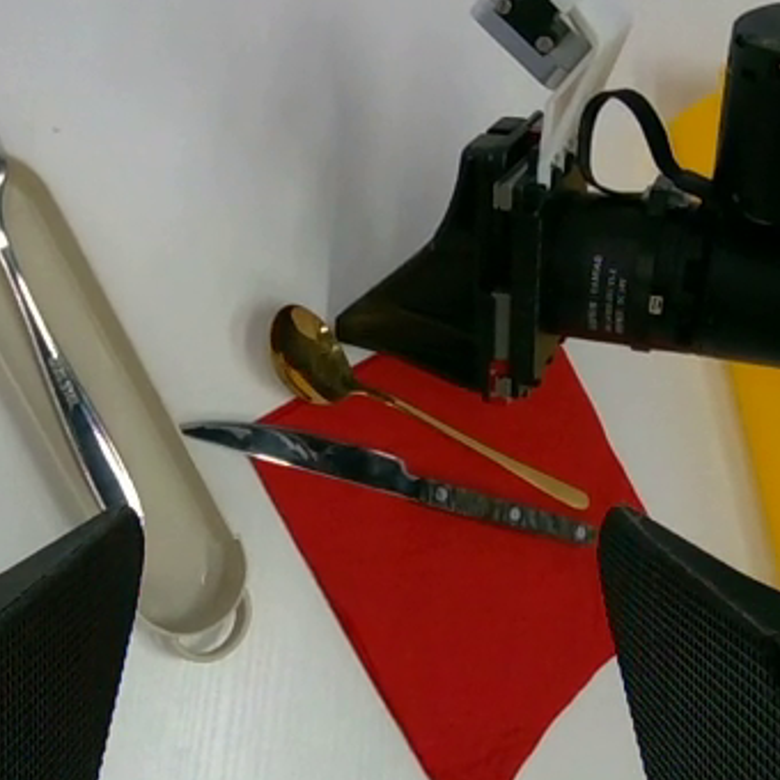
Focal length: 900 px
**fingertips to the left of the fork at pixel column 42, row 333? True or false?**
false

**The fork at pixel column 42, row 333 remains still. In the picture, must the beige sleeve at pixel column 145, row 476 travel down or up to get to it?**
up

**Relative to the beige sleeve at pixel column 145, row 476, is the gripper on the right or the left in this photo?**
right

